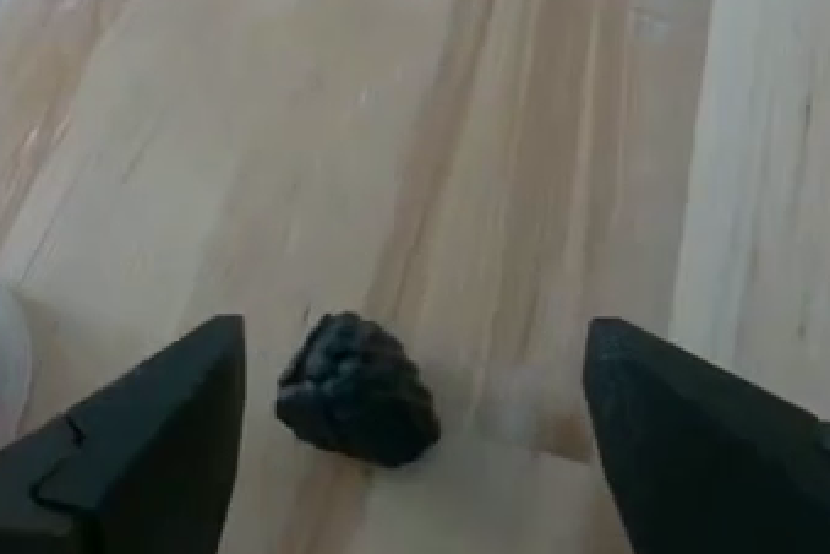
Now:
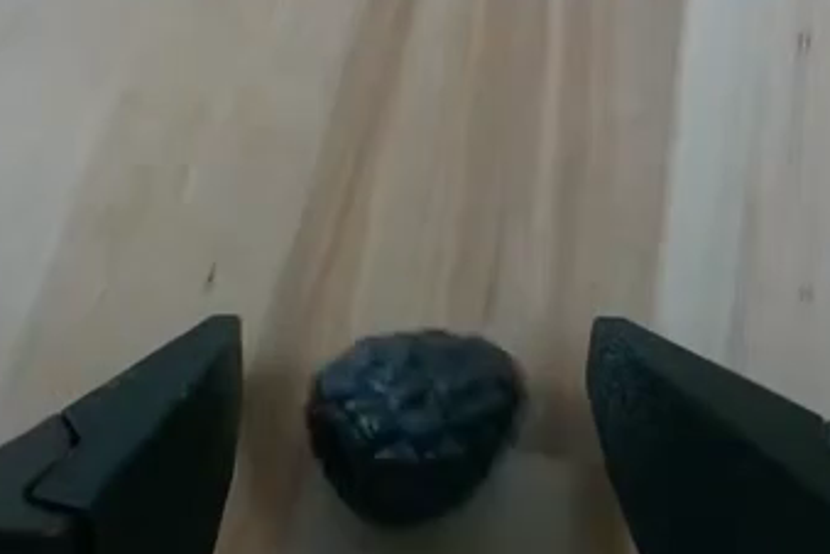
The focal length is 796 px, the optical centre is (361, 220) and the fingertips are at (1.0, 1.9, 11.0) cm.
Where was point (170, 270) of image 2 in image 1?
[276, 307]
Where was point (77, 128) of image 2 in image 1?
[206, 197]
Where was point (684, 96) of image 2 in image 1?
[697, 162]
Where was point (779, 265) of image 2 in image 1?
[778, 305]
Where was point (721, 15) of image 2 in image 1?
[733, 91]
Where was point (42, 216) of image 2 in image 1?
[181, 266]
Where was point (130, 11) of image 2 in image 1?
[245, 104]
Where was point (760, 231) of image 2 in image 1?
[763, 277]
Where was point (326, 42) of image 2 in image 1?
[397, 122]
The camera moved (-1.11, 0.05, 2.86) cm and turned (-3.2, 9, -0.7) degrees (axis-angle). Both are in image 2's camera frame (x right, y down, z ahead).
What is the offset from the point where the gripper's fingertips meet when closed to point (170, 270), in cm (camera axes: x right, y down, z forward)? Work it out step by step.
Same point in image 1: (276, 307)
Lens distortion: small
With the camera's turn undone = (276, 307) rotated by (3.2, -9, 0.7) degrees = (146, 262)
Parallax in x = 146 - 170 = -24 px
Pixels from centre = 146 - 361 = -215 px
Depth = (focal length * move right - pixels from centre * move ahead) / parallax = (796 * (-1.11) - (-215) * 2.86) / (-24) = (-883.56 - (-614.9)) / (-24) = -268.66 / (-24) = 11.2 cm
Right of the camera = (x - centre x) * depth / focal length = (170 - 361) * 11.2 / 796 = -2.7 cm
Down from the camera = (y - centre y) * depth / focal length = (270 - 220) * 11.2 / 796 = 0.7 cm
Offset = (right, down, depth) - fingertips = (-2.7, 0.7, 11.2) - (1.0, 1.9, 11.0) = (-3.7, -1.2, 0.2) cm
Between the fingers? maybe
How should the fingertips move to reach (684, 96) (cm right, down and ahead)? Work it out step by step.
Same point in image 1: (697, 162)
Lens distortion: small
With the camera's turn undone = (697, 162) rotated by (3.2, -9, 0.7) degrees = (560, 124)
Parallax in x = 560 - 684 = -124 px
Pixels from centre = 560 - 361 = 199 px
Depth = (focal length * move right - pixels from centre * move ahead) / parallax = (796 * (-1.11) - 199 * 2.86) / (-124) = (-883.56 - 569.14) / (-124) = -1452.7 / (-124) = 11.7 cm
Right of the camera = (x - centre x) * depth / focal length = (684 - 361) * 11.7 / 796 = 4.7 cm
Down from the camera = (y - centre y) * depth / focal length = (96 - 220) * 11.7 / 796 = -1.8 cm
Offset = (right, down, depth) - fingertips = (4.7, -1.8, 11.7) - (1.0, 1.9, 11.0) = (3.7, -3.7, 0.7) cm
Between the fingers? no
